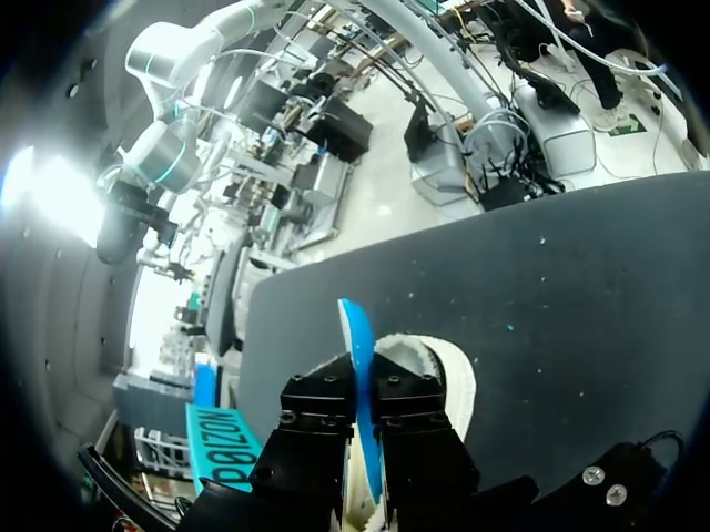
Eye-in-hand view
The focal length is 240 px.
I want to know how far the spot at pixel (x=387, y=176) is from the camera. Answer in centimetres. 157.8
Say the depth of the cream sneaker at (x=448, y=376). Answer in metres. 0.126
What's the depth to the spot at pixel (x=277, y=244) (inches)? 110.3
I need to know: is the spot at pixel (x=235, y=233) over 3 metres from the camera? yes
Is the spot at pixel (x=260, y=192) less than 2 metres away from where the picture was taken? no
